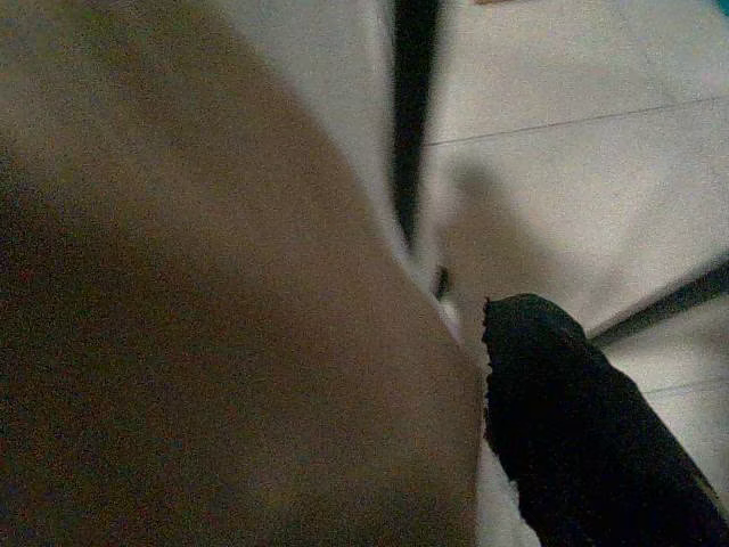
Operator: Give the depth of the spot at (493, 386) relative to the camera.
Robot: 3.3 inches.
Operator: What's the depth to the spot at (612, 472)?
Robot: 2.5 inches.
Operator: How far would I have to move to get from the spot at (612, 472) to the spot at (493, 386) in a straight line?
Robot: 0.9 inches.
